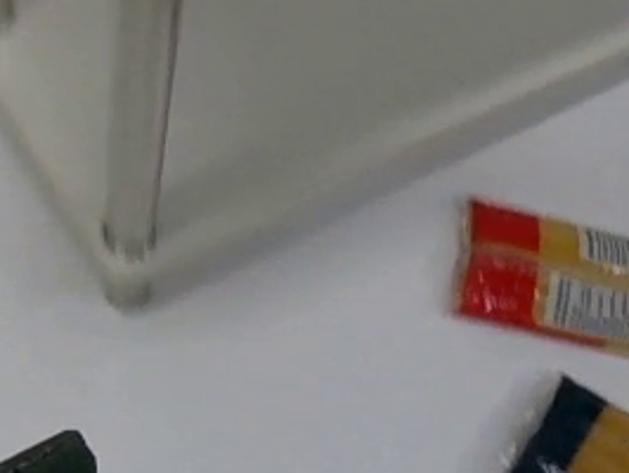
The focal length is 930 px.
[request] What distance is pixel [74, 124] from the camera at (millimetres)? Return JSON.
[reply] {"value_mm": 530}
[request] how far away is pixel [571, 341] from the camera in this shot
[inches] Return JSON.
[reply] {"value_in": 24}
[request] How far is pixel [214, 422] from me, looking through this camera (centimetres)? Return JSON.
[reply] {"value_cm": 53}
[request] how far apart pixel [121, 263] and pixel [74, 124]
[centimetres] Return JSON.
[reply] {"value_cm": 9}
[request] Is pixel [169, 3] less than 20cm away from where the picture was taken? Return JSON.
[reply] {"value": false}
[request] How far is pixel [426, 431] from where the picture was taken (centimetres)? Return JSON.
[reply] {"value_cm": 55}
